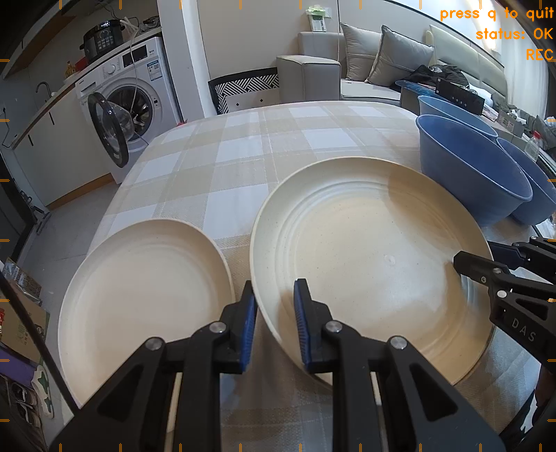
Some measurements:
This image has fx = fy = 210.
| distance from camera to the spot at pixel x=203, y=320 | 14.3 centimeters |
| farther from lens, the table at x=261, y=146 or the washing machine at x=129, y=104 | the washing machine |
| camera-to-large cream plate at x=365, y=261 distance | 15.1 centimeters |
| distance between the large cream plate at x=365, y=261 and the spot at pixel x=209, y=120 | 47.6 centimeters |
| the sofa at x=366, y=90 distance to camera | 92.3 centimeters |
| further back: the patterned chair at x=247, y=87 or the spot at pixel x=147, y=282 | the patterned chair at x=247, y=87 |
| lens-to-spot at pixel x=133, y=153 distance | 104.8 centimeters |
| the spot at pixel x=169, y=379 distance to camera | 5.6 centimeters |
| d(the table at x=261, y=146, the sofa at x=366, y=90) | 103.3 centimeters |
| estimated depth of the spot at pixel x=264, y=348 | 13.0 centimeters |
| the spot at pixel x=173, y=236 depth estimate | 18.7 centimeters |
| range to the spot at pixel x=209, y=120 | 45.0 centimeters |
